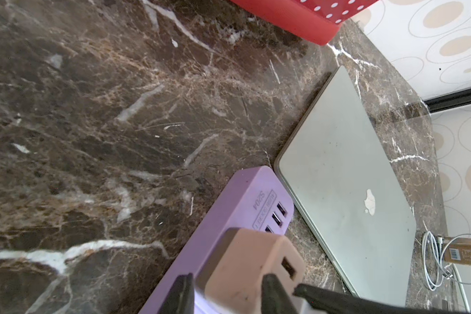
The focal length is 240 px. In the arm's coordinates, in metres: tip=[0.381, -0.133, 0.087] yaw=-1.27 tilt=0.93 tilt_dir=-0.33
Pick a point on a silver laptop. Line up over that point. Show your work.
Silver laptop: at (334, 170)
Where the gripper would land: (152, 259)
Offset right in the image ~ 0.204 m
Offset up in the image ~ 0.072 m
Image right, in the arm's axes = (cos(yaw), sin(yaw)) = (cos(-1.27), sin(-1.27)) = (0.296, -0.955)
Image up, in the arm's axes = (-sin(yaw), cos(yaw)) = (0.955, 0.296)
Move = offset right * image right + offset up * image up = 0.204 * (0.296, -0.955) + 0.072 * (0.955, 0.296) = (0.129, -0.174) m
Target = tip + move = (0.381, -0.133) + (0.129, -0.174) = (0.510, -0.307) m
Distance to move = sqrt(0.129**2 + (-0.174)**2) = 0.217 m
Lined up to begin with (within 0.02 m)? 0.217 >= 0.02, so no
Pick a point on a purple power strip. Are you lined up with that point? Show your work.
Purple power strip: at (253, 204)
Where the gripper would land: (152, 259)
Offset right in the image ~ 0.057 m
Offset up in the image ~ 0.033 m
Image right, in the arm's axes = (cos(yaw), sin(yaw)) = (cos(-1.27), sin(-1.27)) = (0.296, -0.955)
Image up, in the arm's axes = (-sin(yaw), cos(yaw)) = (0.955, 0.296)
Move = offset right * image right + offset up * image up = 0.057 * (0.296, -0.955) + 0.033 * (0.955, 0.296) = (0.048, -0.045) m
Target = tip + move = (0.381, -0.133) + (0.048, -0.045) = (0.429, -0.178) m
Distance to move = sqrt(0.048**2 + (-0.045)**2) = 0.066 m
Lined up (within 0.02 m)? 0.066 >= 0.02, so no
